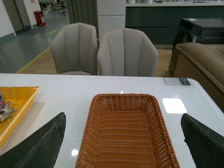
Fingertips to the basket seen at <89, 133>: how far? Approximately 342 mm.
